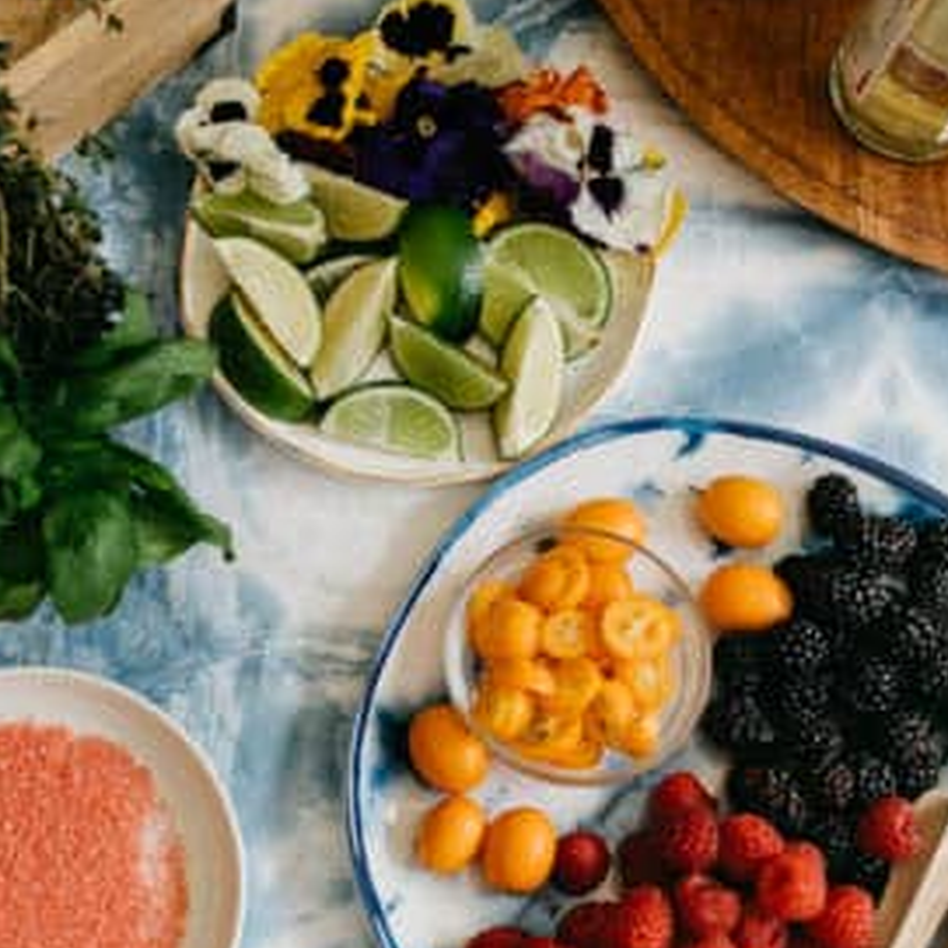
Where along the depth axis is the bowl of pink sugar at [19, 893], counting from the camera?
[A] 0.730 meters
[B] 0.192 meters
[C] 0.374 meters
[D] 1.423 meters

A

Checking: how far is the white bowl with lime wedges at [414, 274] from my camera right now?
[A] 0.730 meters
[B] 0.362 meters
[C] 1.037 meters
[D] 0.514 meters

A

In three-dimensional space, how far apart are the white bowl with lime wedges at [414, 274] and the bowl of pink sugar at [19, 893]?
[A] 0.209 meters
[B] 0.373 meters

A

